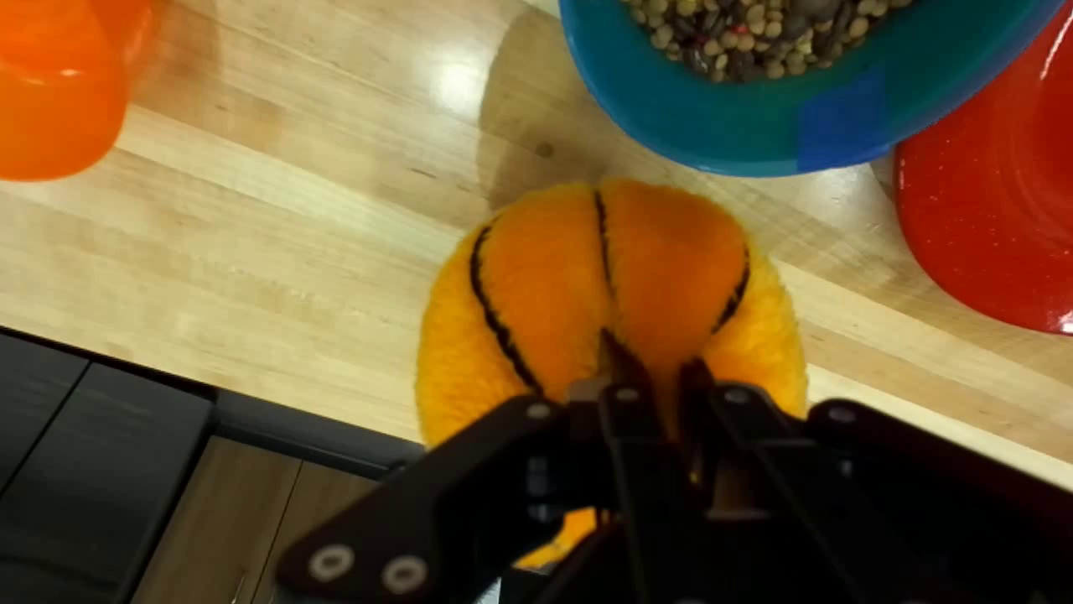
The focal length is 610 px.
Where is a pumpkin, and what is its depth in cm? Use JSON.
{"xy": [553, 276], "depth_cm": 15.9}
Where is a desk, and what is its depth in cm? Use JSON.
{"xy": [294, 252], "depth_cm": 29.9}
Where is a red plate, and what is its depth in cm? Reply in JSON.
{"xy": [998, 235], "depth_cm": 24.6}
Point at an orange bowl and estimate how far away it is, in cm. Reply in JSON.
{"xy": [58, 117], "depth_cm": 22.3}
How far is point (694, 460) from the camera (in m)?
0.13
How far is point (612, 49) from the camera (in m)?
0.18
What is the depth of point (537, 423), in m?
0.11
